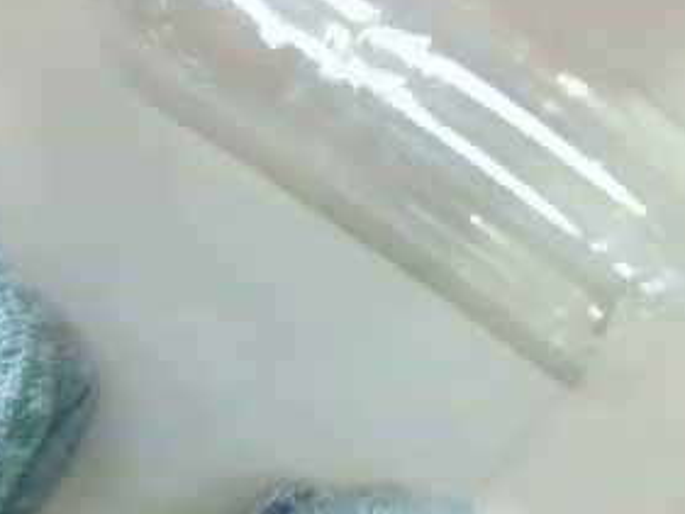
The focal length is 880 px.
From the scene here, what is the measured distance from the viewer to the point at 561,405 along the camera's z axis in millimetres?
298

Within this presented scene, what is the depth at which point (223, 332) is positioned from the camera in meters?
0.28

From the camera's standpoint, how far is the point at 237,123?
0.966 ft

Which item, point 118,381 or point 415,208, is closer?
point 118,381

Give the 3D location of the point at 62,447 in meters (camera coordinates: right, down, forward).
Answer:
(-0.084, 0.057, 0.250)

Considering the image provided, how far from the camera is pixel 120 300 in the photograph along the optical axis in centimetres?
27.2

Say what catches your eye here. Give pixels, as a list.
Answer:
- clear bottle (398,79)

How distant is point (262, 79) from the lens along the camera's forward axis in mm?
301

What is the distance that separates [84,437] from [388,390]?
9.9 centimetres

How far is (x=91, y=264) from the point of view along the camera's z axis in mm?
272

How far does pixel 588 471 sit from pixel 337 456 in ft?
0.30

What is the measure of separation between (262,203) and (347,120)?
4.4cm

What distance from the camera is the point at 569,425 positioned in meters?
0.30

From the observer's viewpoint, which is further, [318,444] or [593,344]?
[593,344]

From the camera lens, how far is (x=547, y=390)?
11.72 inches

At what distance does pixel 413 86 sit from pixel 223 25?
2.76 inches

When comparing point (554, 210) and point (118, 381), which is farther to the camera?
point (554, 210)

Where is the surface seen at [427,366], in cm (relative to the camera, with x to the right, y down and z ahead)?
(2.9, 3.6, 29.0)
